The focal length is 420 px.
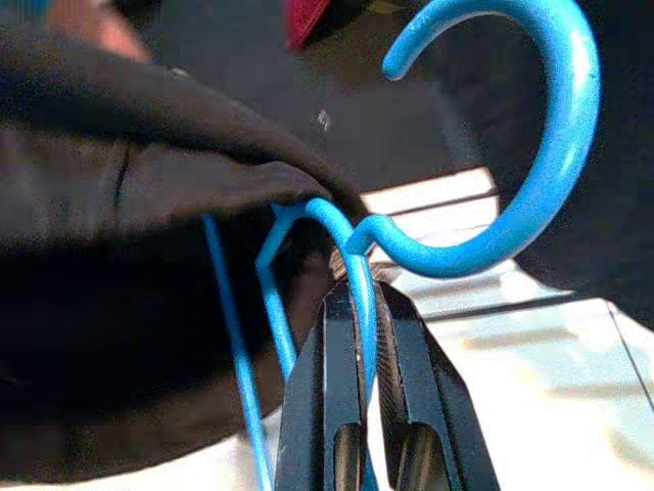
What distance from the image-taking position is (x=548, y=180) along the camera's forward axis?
0.065 m

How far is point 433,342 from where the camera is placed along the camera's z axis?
8.0cm

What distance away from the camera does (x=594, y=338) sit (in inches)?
26.20

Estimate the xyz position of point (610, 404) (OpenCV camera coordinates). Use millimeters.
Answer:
(429, 249, 616)

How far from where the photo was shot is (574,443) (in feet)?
1.992

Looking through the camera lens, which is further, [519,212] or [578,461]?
[578,461]

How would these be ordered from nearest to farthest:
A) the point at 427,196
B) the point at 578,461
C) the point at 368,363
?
1. the point at 368,363
2. the point at 578,461
3. the point at 427,196

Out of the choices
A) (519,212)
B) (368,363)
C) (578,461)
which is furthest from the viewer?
(578,461)

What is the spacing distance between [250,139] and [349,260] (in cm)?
4.9

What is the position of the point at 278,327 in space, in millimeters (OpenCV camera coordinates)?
(-16, 29, 135)

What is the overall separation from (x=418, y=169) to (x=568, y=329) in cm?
42.6

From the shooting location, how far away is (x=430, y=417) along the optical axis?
2.64 inches

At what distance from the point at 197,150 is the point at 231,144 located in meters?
0.011

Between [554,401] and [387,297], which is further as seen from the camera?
[554,401]

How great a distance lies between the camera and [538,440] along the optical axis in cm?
62.2

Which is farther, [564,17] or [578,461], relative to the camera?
[578,461]

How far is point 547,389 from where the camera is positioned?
0.651m

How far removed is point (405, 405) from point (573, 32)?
0.220 ft

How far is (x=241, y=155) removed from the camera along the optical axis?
0.397 ft

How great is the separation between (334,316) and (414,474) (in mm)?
31

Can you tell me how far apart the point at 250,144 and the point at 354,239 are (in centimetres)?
4.6

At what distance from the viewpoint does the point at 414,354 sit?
0.076 m

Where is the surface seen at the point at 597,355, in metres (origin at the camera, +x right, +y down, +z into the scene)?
(0.433, 0.186, 0.653)
